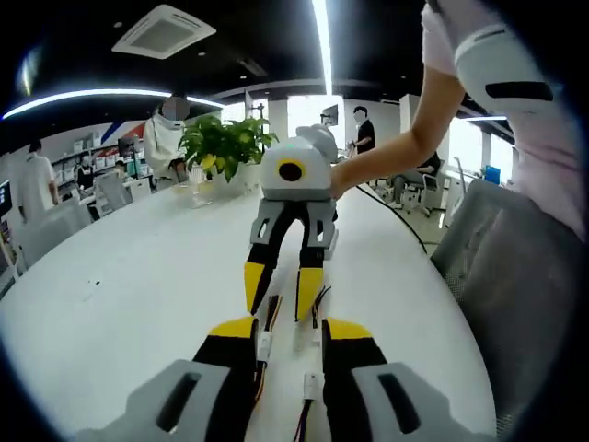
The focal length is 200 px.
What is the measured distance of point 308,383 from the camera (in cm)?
12.9

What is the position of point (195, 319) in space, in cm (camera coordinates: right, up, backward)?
(-11.8, -11.0, -19.4)

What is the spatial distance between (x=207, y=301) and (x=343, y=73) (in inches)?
192.42

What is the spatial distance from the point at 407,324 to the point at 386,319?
0.028 meters

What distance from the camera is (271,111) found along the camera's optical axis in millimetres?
4950

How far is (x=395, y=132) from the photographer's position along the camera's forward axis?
4.415 m

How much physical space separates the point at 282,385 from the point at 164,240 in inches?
16.14

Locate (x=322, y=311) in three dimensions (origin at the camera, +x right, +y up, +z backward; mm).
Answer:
(35, -98, -212)

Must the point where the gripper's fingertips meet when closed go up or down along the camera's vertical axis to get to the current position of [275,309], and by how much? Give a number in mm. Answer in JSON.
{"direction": "down", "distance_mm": 44}

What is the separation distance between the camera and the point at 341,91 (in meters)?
4.228

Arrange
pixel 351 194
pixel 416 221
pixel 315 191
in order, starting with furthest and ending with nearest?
pixel 416 221 > pixel 351 194 > pixel 315 191

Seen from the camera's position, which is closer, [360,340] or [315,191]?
[360,340]

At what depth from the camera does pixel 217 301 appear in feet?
0.745

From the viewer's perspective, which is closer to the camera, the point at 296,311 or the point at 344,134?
the point at 296,311

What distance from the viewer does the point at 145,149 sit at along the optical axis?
104.7 cm

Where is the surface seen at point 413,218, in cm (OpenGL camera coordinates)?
(191.6, 15.6, -264.7)

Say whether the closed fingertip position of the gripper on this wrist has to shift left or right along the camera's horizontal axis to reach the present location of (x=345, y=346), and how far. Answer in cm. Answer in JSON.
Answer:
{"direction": "right", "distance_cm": 2.6}

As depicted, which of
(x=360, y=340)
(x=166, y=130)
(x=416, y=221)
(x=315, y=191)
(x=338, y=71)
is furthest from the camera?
(x=338, y=71)

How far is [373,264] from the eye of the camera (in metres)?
0.293

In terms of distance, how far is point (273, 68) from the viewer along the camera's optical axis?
10.694 feet

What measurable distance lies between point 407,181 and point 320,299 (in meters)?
3.245

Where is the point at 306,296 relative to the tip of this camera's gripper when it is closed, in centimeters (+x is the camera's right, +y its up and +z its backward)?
(1.5, -0.8, -3.6)

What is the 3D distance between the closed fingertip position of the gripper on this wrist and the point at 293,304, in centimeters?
11.0

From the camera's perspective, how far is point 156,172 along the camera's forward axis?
3.676 ft

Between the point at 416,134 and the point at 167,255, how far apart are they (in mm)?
537

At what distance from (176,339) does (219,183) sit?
0.568 m

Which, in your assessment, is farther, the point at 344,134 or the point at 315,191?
the point at 344,134
